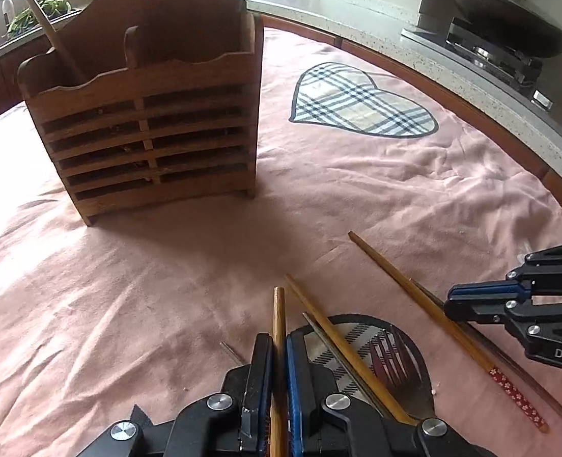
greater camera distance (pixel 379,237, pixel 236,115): Pixel 379,237
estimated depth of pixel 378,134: 32.8 centimetres
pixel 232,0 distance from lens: 18.0 centimetres
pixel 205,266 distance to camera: 20.0 centimetres
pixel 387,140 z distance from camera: 32.0 centimetres
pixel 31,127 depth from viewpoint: 31.5 centimetres
